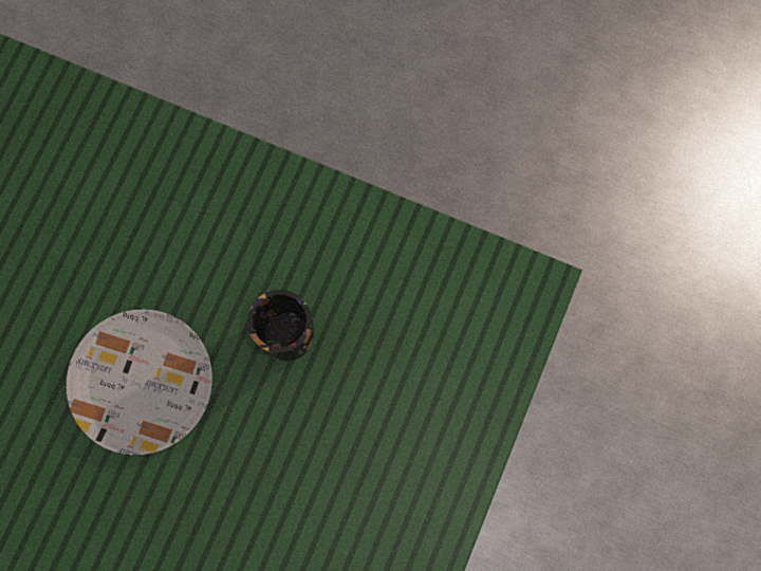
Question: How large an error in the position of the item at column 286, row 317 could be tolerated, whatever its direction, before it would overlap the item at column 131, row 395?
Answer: Around 1.9 inches.

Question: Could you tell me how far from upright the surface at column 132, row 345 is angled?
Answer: Around 90 degrees.

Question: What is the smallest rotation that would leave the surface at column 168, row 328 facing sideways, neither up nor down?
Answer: Around 67 degrees.

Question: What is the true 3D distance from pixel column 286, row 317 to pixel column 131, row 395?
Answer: Around 6.1 inches.

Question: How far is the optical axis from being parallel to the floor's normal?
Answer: Around 12 degrees.

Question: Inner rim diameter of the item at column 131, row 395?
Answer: Around 5.0 inches.

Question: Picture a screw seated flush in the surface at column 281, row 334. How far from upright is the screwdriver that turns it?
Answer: Around 0 degrees.

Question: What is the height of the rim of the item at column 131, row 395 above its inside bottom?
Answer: Around 0.3 inches.

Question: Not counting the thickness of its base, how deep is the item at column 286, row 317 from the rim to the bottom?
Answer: Around 2.8 inches.

